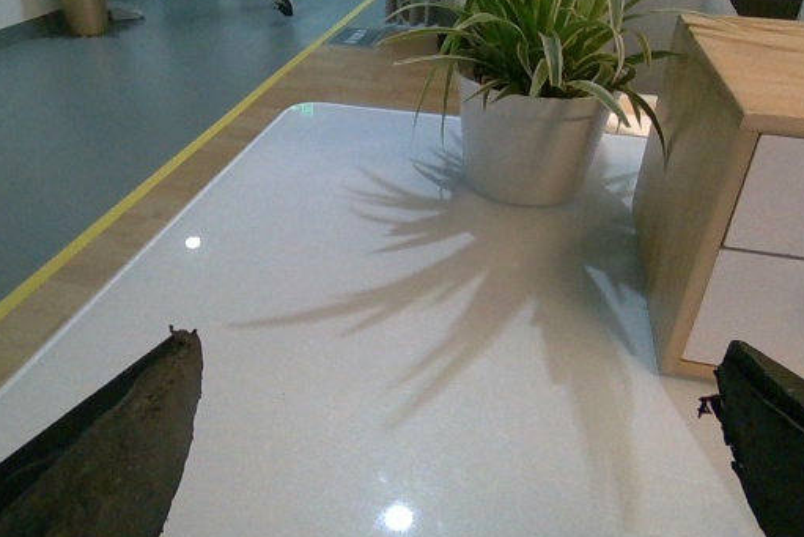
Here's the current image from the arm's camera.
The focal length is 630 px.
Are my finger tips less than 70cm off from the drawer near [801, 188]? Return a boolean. true
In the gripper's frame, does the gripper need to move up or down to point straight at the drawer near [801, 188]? down
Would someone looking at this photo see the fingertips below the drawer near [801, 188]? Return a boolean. true
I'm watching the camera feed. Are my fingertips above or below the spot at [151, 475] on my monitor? above
